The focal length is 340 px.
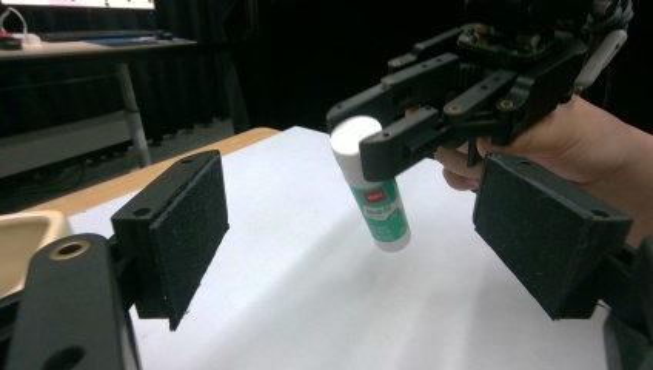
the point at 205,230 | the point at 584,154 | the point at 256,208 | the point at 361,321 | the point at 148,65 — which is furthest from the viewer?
the point at 148,65

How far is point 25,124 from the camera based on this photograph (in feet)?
5.260

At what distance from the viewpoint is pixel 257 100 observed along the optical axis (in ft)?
4.862

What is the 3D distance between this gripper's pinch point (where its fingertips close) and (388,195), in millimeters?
69

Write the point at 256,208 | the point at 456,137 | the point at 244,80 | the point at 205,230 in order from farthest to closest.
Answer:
the point at 244,80
the point at 256,208
the point at 456,137
the point at 205,230

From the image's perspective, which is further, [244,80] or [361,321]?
[244,80]

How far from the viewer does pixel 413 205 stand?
0.409 metres

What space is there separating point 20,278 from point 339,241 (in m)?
0.246

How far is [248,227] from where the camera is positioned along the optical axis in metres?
0.367

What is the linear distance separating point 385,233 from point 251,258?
168 millimetres

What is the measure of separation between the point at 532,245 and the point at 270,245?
283 mm

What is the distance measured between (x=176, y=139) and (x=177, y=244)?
249.2 centimetres

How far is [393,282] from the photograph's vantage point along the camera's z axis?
295 mm

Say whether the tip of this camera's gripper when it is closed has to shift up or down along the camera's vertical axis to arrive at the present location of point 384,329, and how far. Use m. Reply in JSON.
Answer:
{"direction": "down", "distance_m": 0.107}

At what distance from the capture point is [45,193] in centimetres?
164.8

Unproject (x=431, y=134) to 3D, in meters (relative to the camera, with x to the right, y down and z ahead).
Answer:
(0.047, -0.023, 0.149)

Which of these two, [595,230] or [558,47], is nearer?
[595,230]

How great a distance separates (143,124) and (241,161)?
1.948 m

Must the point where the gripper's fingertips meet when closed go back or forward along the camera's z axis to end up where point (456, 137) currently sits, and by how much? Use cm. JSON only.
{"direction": "forward", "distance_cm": 4.1}

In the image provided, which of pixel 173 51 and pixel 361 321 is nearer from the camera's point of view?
pixel 361 321

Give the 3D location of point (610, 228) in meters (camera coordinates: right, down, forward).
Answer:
(0.056, 0.009, 0.066)

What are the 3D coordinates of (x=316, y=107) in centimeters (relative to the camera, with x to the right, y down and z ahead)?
(-4.2, -33.4, 142.5)

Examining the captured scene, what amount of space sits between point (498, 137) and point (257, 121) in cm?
144.2

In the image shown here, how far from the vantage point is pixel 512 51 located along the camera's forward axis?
0.556 feet

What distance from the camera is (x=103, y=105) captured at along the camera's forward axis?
6.139 feet

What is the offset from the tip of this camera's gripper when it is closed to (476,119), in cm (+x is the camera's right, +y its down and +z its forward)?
(5.8, -3.2, 4.0)

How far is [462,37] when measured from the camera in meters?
0.191
